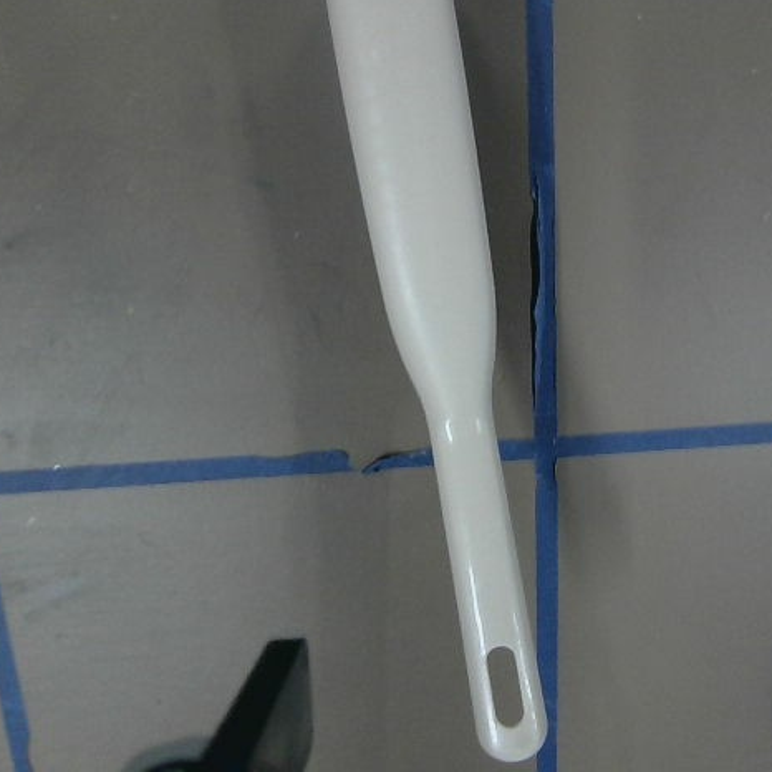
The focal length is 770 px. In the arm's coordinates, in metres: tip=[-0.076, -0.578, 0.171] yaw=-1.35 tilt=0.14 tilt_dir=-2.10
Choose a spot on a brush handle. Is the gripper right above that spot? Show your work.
Brush handle: pixel (396, 38)
Where the gripper would land: (488, 492)
Gap right in the image ≈ -0.026 m
Gap up in the image ≈ 0.145 m
Image right, in the arm's axes = (cos(yaw), sin(yaw)) = (cos(-1.35), sin(-1.35)) = (0.219, -0.976)
Image up, in the arm's axes = (-sin(yaw), cos(yaw)) = (0.976, 0.219)
Move = gap right × image right + gap up × image up = -0.026 × (0.219, -0.976) + 0.145 × (0.976, 0.219) = (0.136, 0.057) m
Target = tip + move = (-0.076, -0.578) + (0.136, 0.057) = (0.060, -0.521) m
Distance to move = √(0.136² + 0.057²) = 0.147 m
Lined up (within 0.02 m)? 0.147 ≥ 0.02, so no
